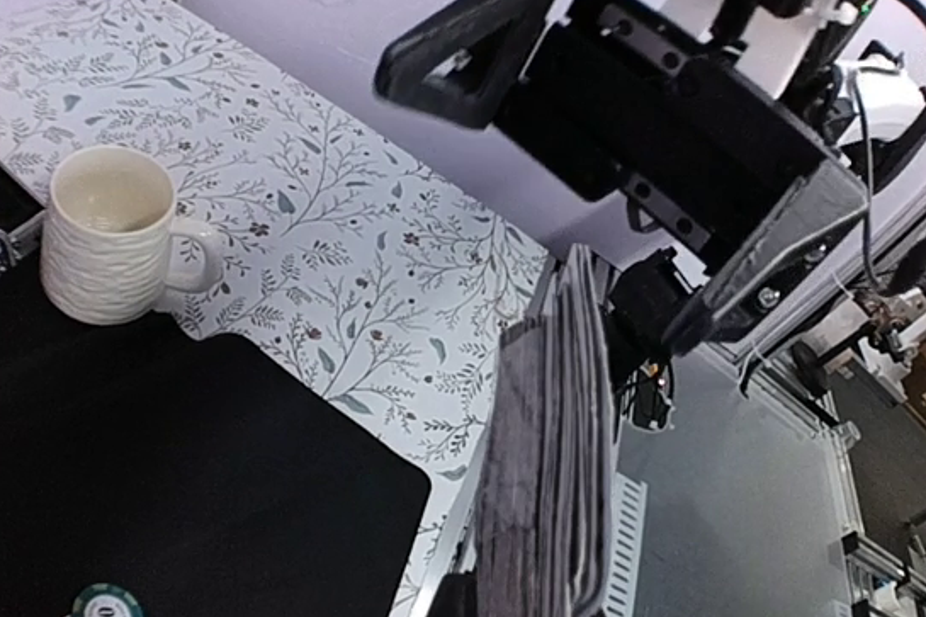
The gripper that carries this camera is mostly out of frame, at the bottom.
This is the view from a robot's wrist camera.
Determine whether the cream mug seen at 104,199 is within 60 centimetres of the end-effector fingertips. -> Yes
